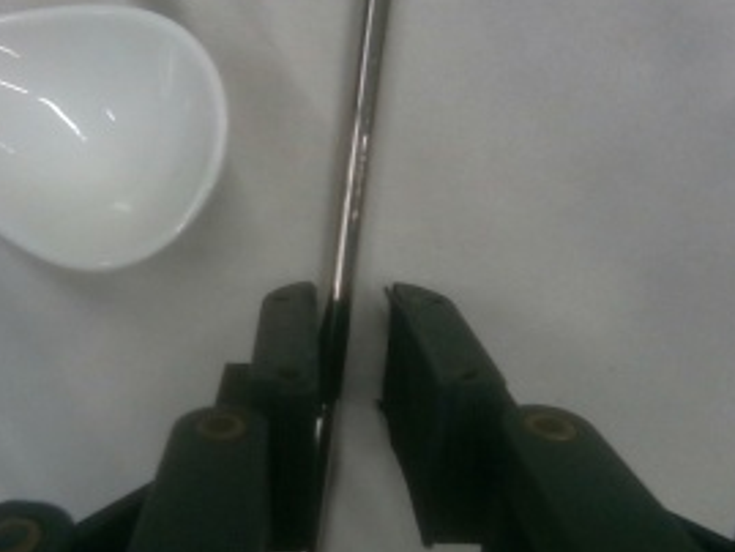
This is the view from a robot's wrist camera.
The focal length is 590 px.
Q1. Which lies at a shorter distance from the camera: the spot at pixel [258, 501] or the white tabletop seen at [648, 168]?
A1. the spot at pixel [258, 501]

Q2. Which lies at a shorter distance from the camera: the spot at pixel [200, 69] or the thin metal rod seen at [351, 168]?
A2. the spot at pixel [200, 69]

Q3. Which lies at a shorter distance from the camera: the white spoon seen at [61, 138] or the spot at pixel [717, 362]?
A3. the white spoon seen at [61, 138]

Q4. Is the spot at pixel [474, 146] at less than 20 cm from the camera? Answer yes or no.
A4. yes

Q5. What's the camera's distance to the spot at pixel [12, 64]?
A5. 93 mm

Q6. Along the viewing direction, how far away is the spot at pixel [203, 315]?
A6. 108 mm

